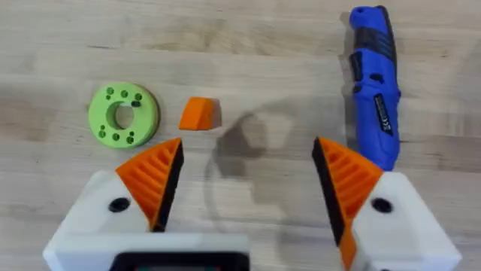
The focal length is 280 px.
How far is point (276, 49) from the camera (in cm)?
36.7
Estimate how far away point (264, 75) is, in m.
0.368
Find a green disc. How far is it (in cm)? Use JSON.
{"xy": [116, 94], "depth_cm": 35.8}
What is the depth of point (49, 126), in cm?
38.6
